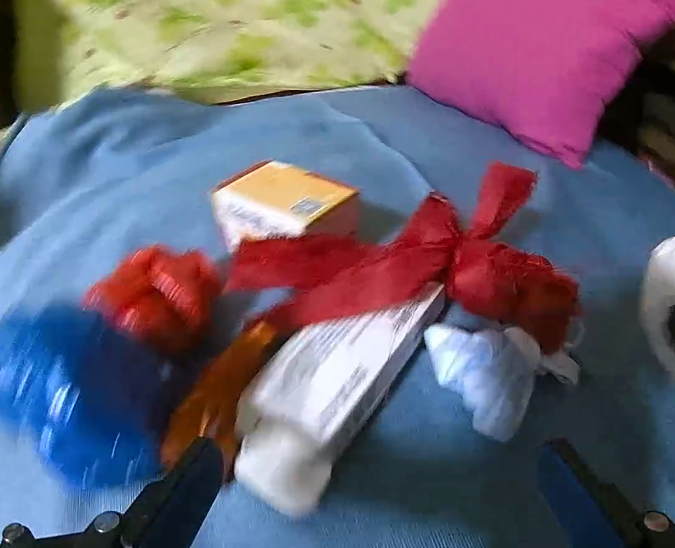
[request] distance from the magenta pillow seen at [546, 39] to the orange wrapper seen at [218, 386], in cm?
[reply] Just about 49.5 centimetres.
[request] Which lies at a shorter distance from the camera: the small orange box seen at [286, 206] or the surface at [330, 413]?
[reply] Going with the surface at [330, 413].
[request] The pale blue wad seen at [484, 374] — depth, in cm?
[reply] Maybe 13.8 centimetres.
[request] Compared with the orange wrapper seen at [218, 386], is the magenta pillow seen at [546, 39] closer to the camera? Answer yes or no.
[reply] No
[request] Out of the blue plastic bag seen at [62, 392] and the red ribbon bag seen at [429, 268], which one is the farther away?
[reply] That's the red ribbon bag.
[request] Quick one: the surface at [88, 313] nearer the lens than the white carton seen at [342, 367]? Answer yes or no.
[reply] Yes
